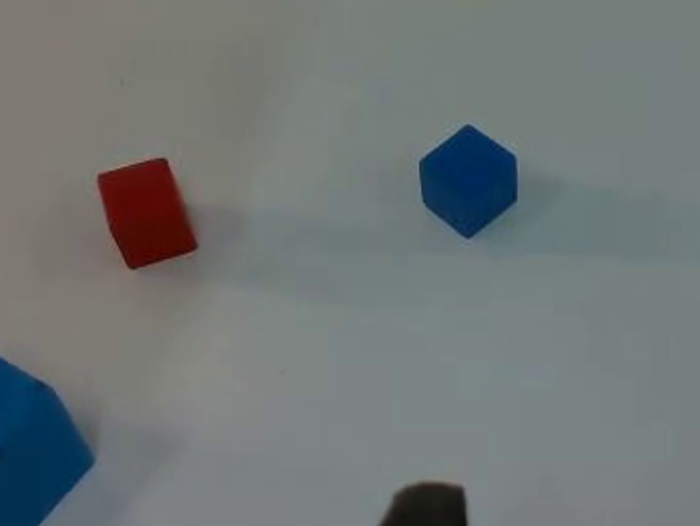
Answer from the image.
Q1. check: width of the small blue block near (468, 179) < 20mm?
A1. nope

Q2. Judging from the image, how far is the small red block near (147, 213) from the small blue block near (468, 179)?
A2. The actual distance between the small red block near (147, 213) and the small blue block near (468, 179) is close to 126mm.

